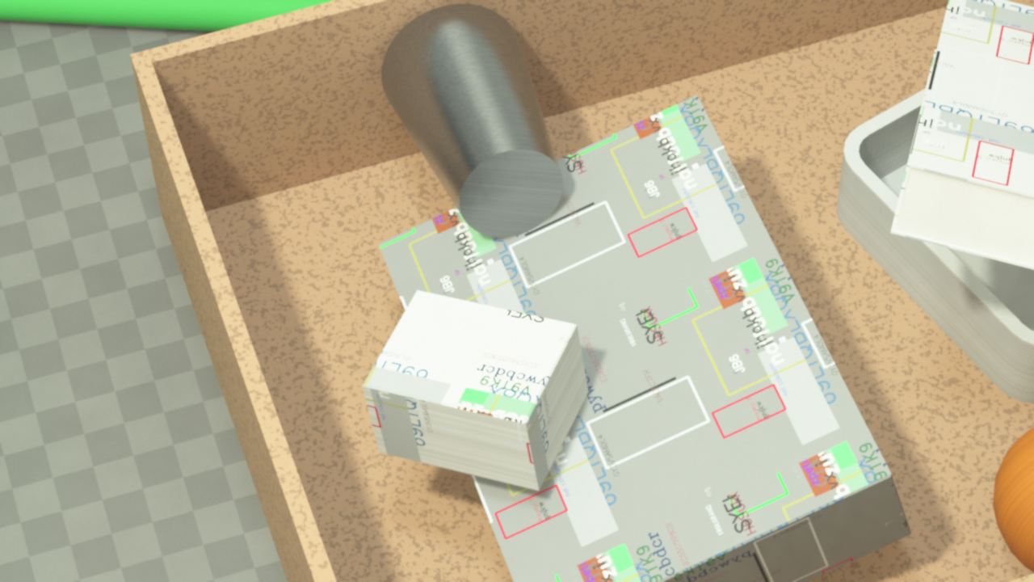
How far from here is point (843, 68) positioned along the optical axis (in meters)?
1.39

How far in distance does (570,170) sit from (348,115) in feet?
0.44

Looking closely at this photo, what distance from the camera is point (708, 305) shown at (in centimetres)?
118.6

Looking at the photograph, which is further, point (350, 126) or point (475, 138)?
point (350, 126)

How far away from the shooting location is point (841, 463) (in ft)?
3.70

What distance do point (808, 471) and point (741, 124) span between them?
0.930ft

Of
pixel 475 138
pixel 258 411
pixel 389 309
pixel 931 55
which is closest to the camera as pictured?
pixel 258 411

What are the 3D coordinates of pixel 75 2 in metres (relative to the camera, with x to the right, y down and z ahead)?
(-0.230, -0.150, 1.395)

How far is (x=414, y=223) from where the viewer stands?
4.360ft

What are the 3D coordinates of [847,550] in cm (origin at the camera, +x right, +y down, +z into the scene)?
(14.3, 11.2, 115.9)

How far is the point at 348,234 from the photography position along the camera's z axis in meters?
1.33

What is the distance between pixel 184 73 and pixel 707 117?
9.62 inches

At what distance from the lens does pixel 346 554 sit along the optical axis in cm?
121.6

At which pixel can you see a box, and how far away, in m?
(673, 376), 1.172 m

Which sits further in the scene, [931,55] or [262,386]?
[931,55]

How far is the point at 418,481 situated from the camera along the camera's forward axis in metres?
1.24

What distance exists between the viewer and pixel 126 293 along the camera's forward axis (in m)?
1.31

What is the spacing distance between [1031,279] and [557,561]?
0.31 m
